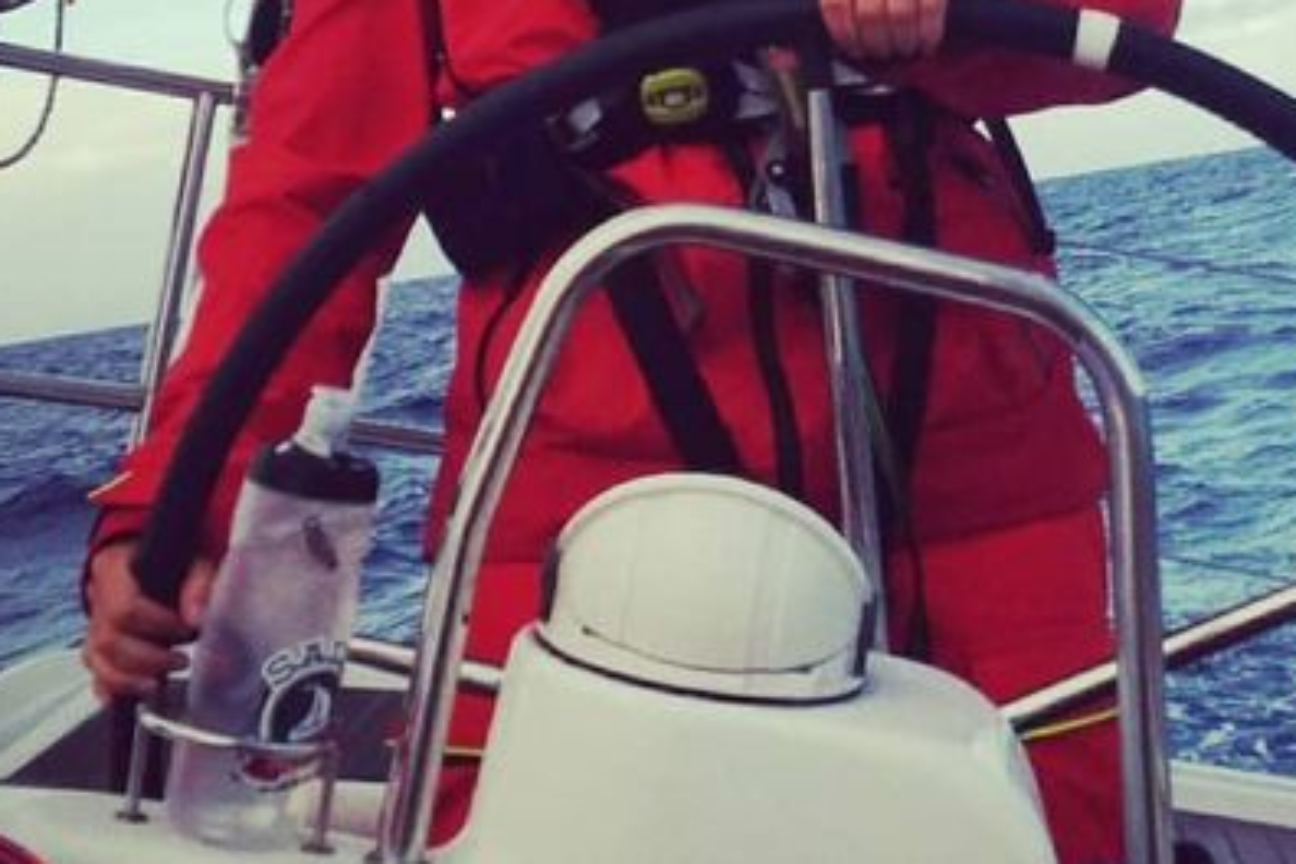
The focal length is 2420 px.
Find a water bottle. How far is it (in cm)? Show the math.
Position in the image: (276, 630)
Opposite edges: (220, 842), (335, 387)
Size in pixels = √((335 − 220)² + (842 − 387)²) = 469 px
Actual size ≈ 23.0 cm
Distance = focal length × actual size ÷ size in pixels = 2420 × 23.0 ÷ 469 = 118.7 cm
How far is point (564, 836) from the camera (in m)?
1.081
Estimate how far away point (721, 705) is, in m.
1.073
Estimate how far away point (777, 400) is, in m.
1.408
